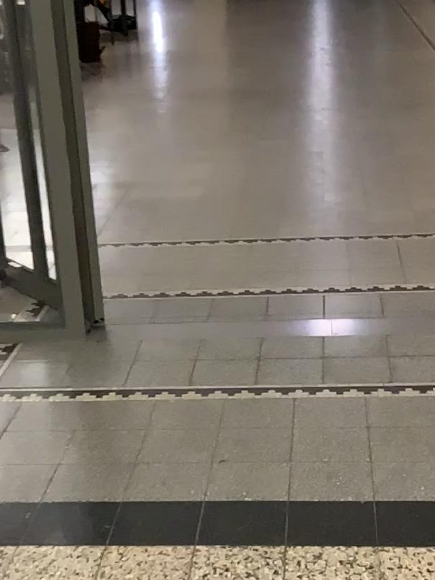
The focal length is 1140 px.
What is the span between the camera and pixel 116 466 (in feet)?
9.47

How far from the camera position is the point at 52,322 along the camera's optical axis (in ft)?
12.8

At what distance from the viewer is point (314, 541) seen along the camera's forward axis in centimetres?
250

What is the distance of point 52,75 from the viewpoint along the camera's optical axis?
363 cm

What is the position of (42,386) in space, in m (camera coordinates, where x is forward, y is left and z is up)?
(3.41, 0.53, -0.29)

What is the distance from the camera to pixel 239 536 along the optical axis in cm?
253

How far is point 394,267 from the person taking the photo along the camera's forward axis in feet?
14.1

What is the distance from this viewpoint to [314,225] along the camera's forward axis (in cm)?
483

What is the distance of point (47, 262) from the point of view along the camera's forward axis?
405 centimetres

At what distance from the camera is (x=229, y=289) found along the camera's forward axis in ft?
13.7

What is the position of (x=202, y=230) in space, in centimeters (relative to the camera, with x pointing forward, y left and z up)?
(484, 6, 25)
